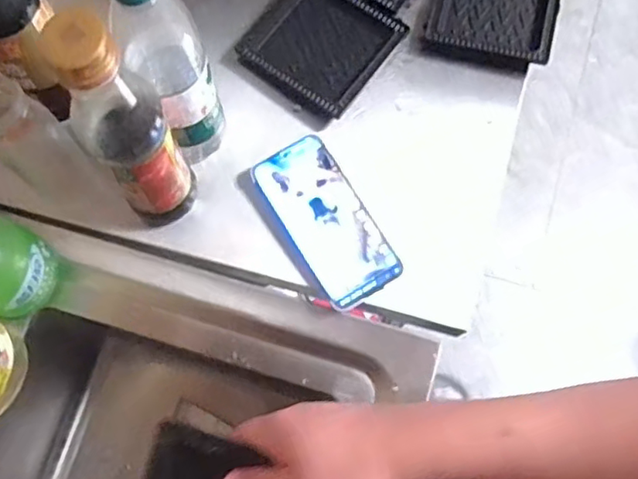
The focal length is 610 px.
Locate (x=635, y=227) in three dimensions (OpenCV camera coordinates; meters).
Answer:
(0.850, -0.029, 1.680)

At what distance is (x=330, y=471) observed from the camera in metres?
0.350

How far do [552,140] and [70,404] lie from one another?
1.408 m

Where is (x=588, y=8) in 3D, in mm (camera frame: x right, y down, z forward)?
(770, -657, 1842)

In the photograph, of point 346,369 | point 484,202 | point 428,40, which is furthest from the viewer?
point 484,202

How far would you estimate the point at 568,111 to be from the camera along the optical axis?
172.1 centimetres

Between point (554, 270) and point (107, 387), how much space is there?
3.942 feet

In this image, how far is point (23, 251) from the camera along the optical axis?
55.8 centimetres

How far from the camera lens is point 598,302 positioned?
1.611m

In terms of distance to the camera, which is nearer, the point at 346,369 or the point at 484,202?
the point at 346,369

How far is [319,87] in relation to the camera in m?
0.647

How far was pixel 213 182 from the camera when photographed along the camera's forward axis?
0.630 m

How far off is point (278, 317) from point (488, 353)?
1.039 metres

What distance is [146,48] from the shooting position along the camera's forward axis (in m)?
0.508

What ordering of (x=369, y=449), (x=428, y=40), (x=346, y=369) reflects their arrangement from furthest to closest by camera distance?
(x=428, y=40)
(x=346, y=369)
(x=369, y=449)

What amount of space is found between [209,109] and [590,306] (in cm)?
134.7

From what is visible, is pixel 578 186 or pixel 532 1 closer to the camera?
pixel 532 1

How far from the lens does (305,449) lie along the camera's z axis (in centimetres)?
36.3

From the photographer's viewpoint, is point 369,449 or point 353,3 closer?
point 369,449

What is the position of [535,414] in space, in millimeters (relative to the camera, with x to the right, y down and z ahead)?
(121, 98, 337)

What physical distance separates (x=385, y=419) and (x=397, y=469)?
0.029 m

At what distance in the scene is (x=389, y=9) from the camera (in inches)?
26.49

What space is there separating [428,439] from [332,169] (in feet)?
1.062
